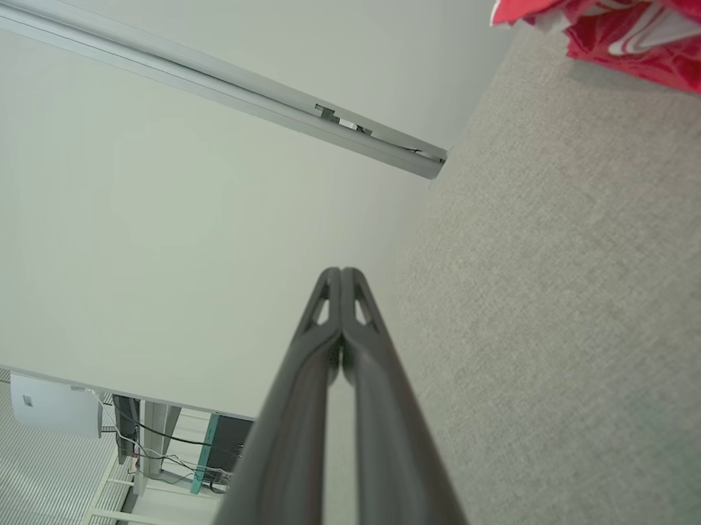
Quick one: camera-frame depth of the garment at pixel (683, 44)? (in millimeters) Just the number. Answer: 137
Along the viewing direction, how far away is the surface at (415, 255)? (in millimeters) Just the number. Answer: 373
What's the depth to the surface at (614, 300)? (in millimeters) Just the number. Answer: 154
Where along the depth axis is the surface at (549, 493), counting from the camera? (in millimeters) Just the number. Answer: 159
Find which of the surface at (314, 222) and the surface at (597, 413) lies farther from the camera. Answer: surface at (314, 222)
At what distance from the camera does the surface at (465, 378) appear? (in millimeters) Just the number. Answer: 231
